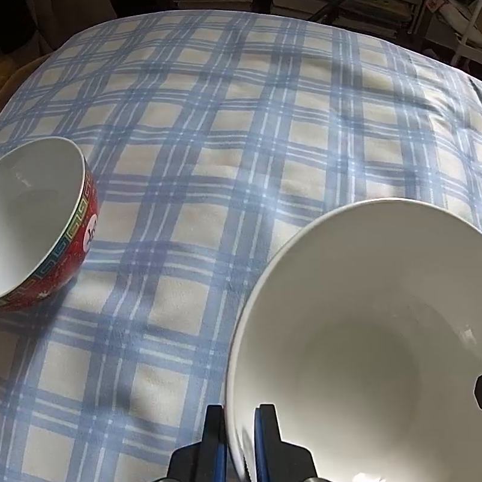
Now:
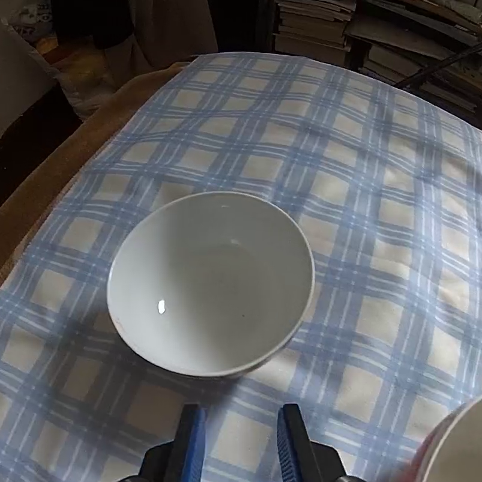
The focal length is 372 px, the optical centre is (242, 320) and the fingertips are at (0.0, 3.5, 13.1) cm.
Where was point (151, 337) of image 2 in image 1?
out of view
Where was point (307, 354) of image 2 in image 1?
[122, 273]
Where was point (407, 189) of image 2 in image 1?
[251, 97]
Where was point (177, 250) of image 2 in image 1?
[2, 205]
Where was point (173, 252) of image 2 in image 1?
[0, 208]
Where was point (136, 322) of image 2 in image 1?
out of view
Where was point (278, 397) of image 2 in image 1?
[92, 320]
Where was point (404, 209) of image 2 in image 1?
[243, 114]
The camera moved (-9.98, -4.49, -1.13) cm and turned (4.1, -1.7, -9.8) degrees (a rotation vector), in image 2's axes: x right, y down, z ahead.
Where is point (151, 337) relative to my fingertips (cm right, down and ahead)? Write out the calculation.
Same point in image 1: out of view, so can't triangulate
Estimated depth ≈ 20.0 cm
Right of the camera = (x − centre x) × depth ÷ focal length = (151 − 242) × 20.0 ÷ 372 = -4.9 cm
Down from the camera = (y − centre y) × depth ÷ focal length = (337 − 320) × 20.0 ÷ 372 = 0.9 cm
From the fingertips = (right, down, depth) − fingertips = (-4.9, 0.9, 20.0) − (0.0, 3.5, 13.1) = (-4.9, -2.6, 6.9) cm
Would the fingertips close on that exact spot? no
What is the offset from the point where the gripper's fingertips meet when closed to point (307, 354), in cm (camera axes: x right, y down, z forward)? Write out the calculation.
Same point in image 1: (122, 273)
Lens distortion: small
Corrected for the turn = (122, 273) rotated by (-4.1, 1.7, 9.8) degrees = (142, 282)
Shift in x = 142 − 307 = -165 px
Pixels from centre = 142 − 242 = -100 px
Depth = (focal length × move right − pixels from centre × move ahead) ÷ shift = (372 × (-9.98) − (-100) × (-1.13)) ÷ (-165) = (-3712.56 − 113) ÷ (-165) = -3825.56 ÷ (-165) = 23.2 cm
Right of the camera = (x − centre x) × depth ÷ focal length = (307 − 242) × 23.2 ÷ 372 = 4.1 cm
Down from the camera = (y − centre y) × depth ÷ focal length = (354 − 320) × 23.2 ÷ 372 = 2.1 cm
From the fingertips = (right, down, depth) − fingertips = (4.1, 2.1, 23.2) − (0.0, 3.5, 13.1) = (4.1, -1.4, 10.1) cm
Would the fingertips close on that exact spot? no
